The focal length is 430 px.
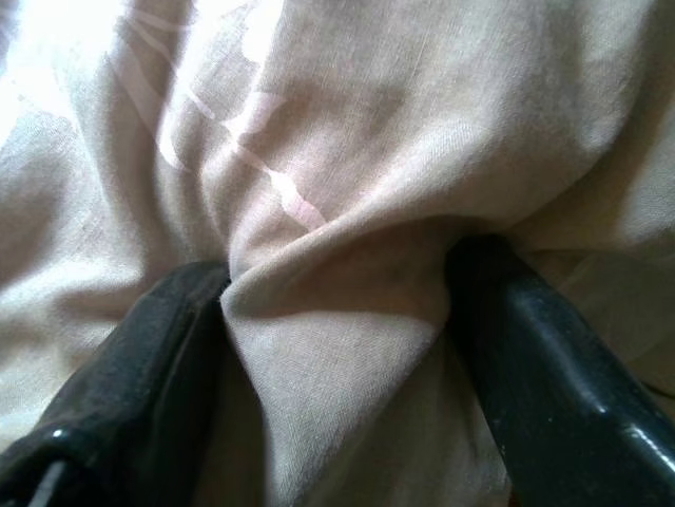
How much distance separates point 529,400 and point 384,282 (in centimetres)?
3.0

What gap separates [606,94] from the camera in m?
0.067

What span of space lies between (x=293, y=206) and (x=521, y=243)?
0.158 feet

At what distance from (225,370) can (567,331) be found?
0.058 meters

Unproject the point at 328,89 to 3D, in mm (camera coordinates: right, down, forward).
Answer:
(-1, -26, 71)

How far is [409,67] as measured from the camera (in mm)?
67

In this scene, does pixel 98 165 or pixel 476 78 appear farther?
pixel 98 165

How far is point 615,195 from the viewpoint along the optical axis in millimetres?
78

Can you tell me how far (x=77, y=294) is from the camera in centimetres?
9.2

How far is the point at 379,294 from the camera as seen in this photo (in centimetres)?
7.6

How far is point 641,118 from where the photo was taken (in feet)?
0.241

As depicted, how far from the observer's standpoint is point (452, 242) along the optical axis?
8.5 cm

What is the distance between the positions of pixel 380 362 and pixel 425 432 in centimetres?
2.5

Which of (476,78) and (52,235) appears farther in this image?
(52,235)

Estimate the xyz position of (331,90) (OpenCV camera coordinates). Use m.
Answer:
(-0.001, -0.026, 0.071)

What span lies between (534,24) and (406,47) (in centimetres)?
1.9

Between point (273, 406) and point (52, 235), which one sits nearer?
point (273, 406)

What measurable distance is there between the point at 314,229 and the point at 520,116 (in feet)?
0.118

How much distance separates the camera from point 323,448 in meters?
0.070

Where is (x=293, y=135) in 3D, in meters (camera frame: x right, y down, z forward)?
(-0.007, -0.019, 0.073)

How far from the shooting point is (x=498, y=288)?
72 millimetres
